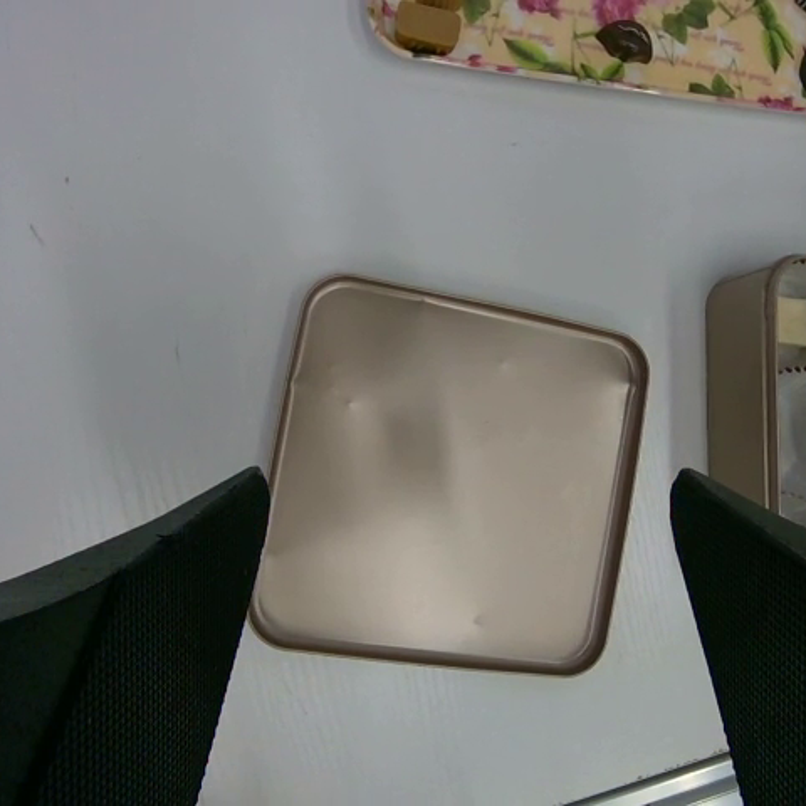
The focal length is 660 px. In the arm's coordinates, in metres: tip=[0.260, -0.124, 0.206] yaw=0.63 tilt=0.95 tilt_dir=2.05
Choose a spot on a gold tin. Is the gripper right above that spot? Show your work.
Gold tin: at (737, 385)
Spot straight below the gripper: (391, 462)
Gap right in the image ~ 0.180 m
Gap up in the image ~ 0.041 m
Image right, in the arm's axes = (cos(yaw), sin(yaw)) = (cos(0.63), sin(0.63)) = (0.808, 0.589)
Image up, in the arm's axes = (-sin(yaw), cos(yaw)) = (-0.589, 0.808)
Move = gap right * image right + gap up * image up = 0.180 * (0.808, 0.589) + 0.041 * (-0.589, 0.808) = (0.121, 0.139) m
Goal = tip + move = (0.260, -0.124) + (0.121, 0.139) = (0.381, 0.015) m
Length of the move = sqrt(0.121**2 + 0.139**2) = 0.184 m
Lined up (within 0.02 m)? 0.184 >= 0.02, so no
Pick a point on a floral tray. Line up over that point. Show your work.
Floral tray: at (526, 32)
Spot straight below the gripper: (391, 462)
Gap right in the image ~ 0.068 m
Gap up in the image ~ 0.230 m
Image right, in the arm's axes = (cos(yaw), sin(yaw)) = (cos(0.63), sin(0.63)) = (0.808, 0.589)
Image up, in the arm's axes = (-sin(yaw), cos(yaw)) = (-0.589, 0.808)
Move = gap right * image right + gap up * image up = 0.068 * (0.808, 0.589) + 0.230 * (-0.589, 0.808) = (-0.081, 0.226) m
Goal = tip + move = (0.260, -0.124) + (-0.081, 0.226) = (0.179, 0.102) m
Length of the move = sqrt((-0.081)**2 + 0.226**2) = 0.240 m
Already lined up (within 0.02 m)? 0.240 >= 0.02, so no
